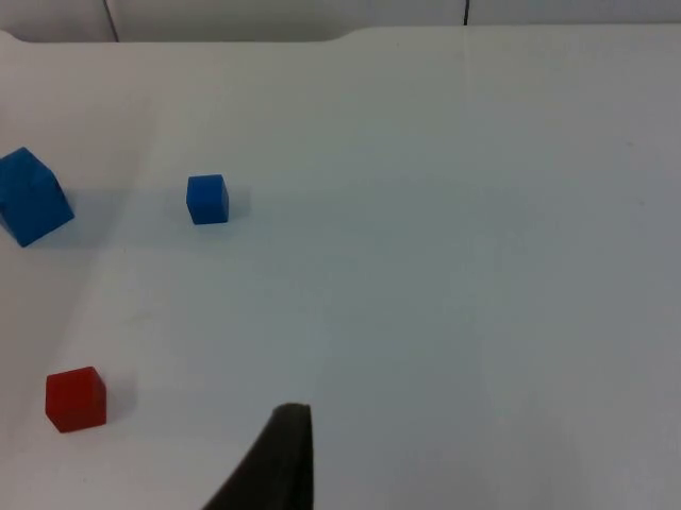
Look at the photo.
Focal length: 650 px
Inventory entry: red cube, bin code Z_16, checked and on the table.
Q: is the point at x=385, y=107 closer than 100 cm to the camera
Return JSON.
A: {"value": true}
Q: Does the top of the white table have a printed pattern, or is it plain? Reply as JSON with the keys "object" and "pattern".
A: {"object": "white table", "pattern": "plain"}
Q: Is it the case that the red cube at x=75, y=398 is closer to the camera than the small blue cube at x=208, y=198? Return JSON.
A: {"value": true}
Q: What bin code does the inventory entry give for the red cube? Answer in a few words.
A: Bin code Z_16
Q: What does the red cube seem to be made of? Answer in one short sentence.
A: It looks like plastic or painted wood, but the photo doesn't make it certain.
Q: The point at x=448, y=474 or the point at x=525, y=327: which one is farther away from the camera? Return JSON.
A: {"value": "point at x=525, y=327"}
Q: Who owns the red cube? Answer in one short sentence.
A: I can't tell from the photo who owns it.
